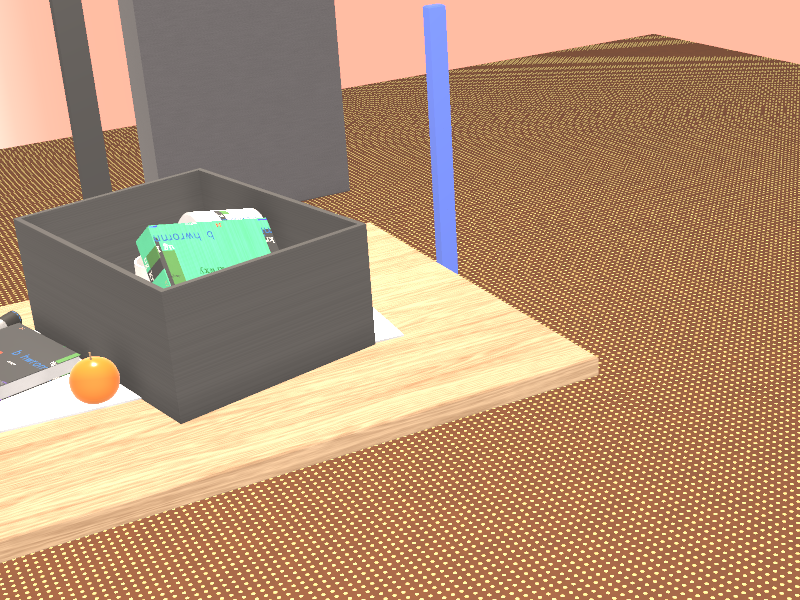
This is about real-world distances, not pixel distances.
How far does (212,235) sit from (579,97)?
4814mm

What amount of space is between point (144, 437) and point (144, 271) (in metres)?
0.319

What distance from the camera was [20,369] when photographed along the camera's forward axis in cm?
155.0

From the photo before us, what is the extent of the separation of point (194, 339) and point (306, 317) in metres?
0.162

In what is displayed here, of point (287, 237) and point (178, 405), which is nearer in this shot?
point (178, 405)

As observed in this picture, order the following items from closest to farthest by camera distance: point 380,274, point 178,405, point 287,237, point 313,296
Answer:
point 178,405
point 313,296
point 287,237
point 380,274

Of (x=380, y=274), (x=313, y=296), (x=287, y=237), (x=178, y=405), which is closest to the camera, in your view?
(x=178, y=405)

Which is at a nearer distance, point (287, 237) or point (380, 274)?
point (287, 237)

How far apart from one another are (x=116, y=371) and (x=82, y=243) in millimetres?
312

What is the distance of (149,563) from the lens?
8.425 ft

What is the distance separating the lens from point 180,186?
180.3cm

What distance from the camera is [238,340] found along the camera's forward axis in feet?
4.774

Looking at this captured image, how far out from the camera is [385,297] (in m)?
1.753

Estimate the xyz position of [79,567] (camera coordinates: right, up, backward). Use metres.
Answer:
(-0.683, -0.570, -2.570)

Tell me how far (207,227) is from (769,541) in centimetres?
151.4

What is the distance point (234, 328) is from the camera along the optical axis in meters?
1.446

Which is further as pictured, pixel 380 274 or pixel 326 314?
pixel 380 274

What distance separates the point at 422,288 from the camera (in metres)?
1.776

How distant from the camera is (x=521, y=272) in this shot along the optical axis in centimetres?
397.0

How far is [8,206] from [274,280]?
3.852 metres

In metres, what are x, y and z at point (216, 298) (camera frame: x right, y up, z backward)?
(-0.216, 0.002, -1.418)

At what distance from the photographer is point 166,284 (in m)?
1.476

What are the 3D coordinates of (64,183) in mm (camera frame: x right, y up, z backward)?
(-1467, 509, -5270)
